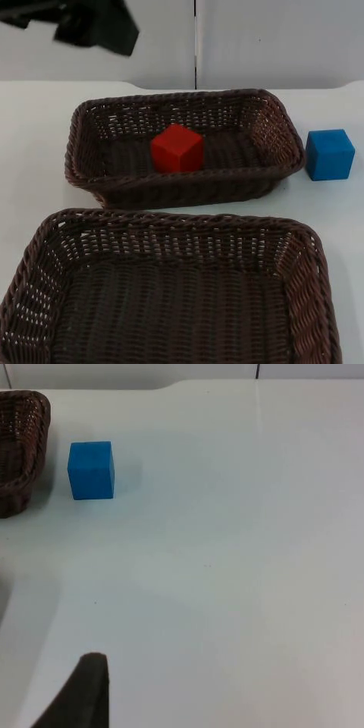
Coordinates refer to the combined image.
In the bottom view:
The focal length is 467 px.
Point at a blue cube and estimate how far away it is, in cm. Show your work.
Position in the image: (91, 470)
Endpoints: (90, 442), (91, 499)
Span in the image = √((91 − 90)² + (499 − 442)²) = 57 px
Physical span ≈ 6.8 cm
Distance = focal length × physical span ÷ span in the image = 467 × 6.8 ÷ 57 = 55.7 cm
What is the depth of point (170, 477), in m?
0.59
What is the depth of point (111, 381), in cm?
76.3
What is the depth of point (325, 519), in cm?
52.6
